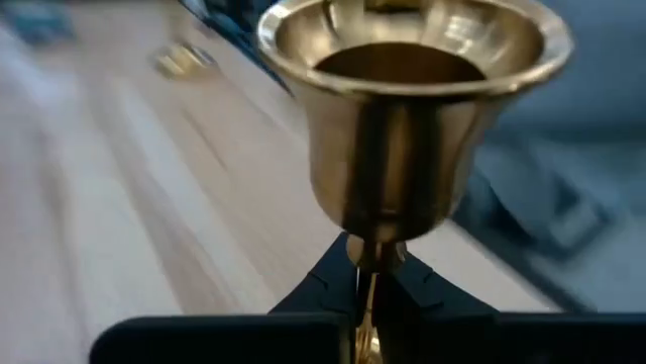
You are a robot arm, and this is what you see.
Query: What's nearer the camera in this picture, the cup at x=371, y=265 or point x=57, y=97?
Result: the cup at x=371, y=265
Query: What's nearer the camera in this picture, point x=17, y=161 or point x=241, y=57?
Result: point x=17, y=161
Query: What's nearer the camera in this picture, point x=358, y=229 or point x=479, y=274?
Result: point x=358, y=229
Query: What's nearer the camera in this picture, point x=459, y=74 or point x=265, y=149?
Result: point x=459, y=74
